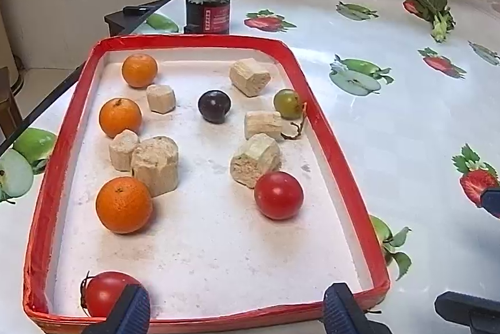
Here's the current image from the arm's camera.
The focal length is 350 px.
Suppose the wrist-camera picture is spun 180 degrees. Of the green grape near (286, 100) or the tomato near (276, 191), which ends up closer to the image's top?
The tomato.
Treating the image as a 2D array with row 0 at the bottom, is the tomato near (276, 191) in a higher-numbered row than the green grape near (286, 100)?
No.
